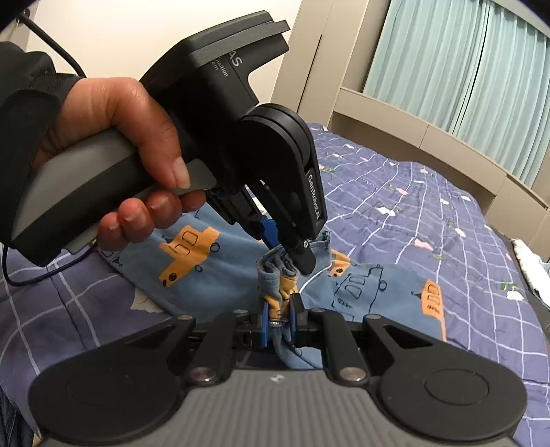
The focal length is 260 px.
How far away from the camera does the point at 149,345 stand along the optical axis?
0.068 m

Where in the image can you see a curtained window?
[463,69]

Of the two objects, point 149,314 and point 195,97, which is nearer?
point 195,97

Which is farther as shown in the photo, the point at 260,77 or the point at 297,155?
the point at 260,77

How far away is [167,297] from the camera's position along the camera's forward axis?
0.638 feet

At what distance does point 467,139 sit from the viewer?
155.6 centimetres

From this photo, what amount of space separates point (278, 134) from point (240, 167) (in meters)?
0.036

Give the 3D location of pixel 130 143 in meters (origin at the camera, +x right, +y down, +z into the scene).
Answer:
(-0.073, -0.048, 0.105)

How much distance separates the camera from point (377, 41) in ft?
5.380

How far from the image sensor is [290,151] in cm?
11.4

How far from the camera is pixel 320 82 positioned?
164.8 cm

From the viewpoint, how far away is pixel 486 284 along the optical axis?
362 millimetres

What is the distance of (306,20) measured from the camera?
146.6cm

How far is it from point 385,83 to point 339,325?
7.755 ft

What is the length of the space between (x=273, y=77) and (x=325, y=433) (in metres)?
2.194

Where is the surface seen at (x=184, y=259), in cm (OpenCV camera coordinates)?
(-8.8, 1.9, 22.8)

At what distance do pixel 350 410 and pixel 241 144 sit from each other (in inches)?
4.70

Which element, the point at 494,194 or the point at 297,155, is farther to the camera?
the point at 494,194
